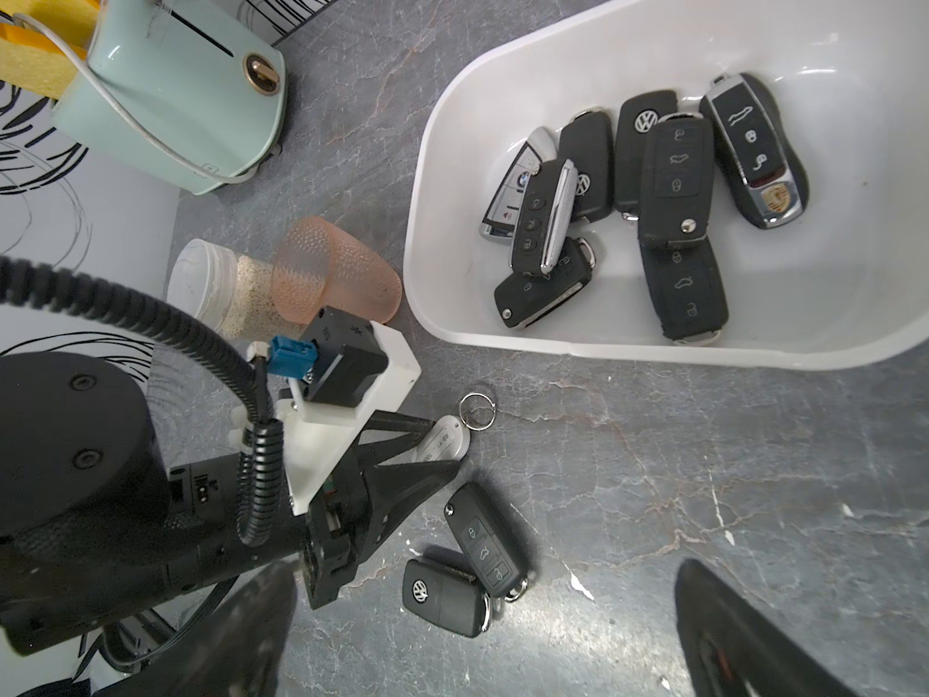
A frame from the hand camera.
Q1. To make more packing room between the gripper and the black VW-badged car key at x=588, y=134, which direction should the black VW-badged car key at x=588, y=134 be pushed, as seen from the camera, left or right?
A. right
B. left
A1. A

Q2. Scanning this photo from top to bottom, which of the black three-button car key at x=480, y=528 or the black VW-badged car key at x=588, y=134 do you reach last?
A. the black VW-badged car key
B. the black three-button car key
A2. B

